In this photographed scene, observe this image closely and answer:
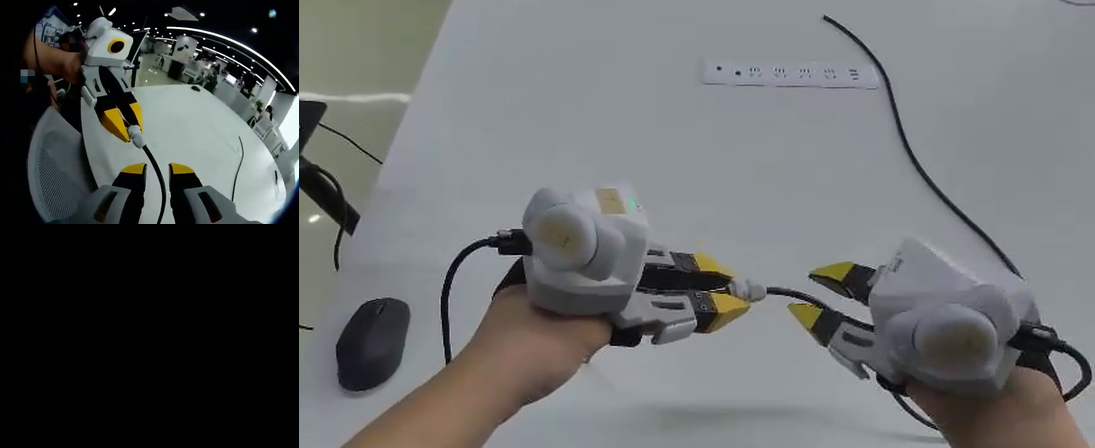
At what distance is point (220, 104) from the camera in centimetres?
82.9

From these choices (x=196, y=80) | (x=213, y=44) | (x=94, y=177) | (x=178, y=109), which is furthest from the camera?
(x=213, y=44)

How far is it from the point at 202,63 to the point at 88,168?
3102 millimetres

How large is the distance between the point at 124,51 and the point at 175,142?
0.335 m

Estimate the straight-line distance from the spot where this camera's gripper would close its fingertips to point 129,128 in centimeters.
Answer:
5.9

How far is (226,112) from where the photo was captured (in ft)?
2.388

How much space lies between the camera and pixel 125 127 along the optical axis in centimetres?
12.8

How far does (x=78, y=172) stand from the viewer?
180 millimetres

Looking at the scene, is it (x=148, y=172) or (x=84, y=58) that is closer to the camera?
(x=84, y=58)

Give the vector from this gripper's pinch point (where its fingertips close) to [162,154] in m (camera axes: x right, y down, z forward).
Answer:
(0.025, 0.067, 0.184)

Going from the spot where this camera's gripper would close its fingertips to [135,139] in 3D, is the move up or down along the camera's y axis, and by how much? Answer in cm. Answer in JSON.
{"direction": "up", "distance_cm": 3.1}

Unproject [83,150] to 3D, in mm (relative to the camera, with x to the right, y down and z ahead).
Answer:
(-233, 115, 253)

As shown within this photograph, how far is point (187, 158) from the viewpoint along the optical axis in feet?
1.037

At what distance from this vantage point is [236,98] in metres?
2.126

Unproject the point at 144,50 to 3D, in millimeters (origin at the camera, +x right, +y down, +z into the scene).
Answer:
(-534, -3653, 4693)

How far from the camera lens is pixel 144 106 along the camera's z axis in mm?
493

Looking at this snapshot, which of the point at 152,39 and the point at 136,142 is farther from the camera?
the point at 152,39

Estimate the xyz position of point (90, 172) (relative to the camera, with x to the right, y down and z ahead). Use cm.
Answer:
(-18.7, 16.6, 21.0)

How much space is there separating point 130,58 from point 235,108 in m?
3.084

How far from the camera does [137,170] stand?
8.3cm

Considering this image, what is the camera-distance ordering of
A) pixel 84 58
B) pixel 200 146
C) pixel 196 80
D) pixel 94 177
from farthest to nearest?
pixel 196 80 > pixel 200 146 > pixel 94 177 > pixel 84 58

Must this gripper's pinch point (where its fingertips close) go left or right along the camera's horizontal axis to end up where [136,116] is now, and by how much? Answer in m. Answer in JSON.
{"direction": "left", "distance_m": 0.029}

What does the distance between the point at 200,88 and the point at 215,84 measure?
158.9cm

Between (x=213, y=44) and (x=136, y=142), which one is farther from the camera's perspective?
(x=213, y=44)

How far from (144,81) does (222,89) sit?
93.27 inches

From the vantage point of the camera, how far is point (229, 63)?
88.43 inches

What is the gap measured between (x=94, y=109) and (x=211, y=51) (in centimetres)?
371.0
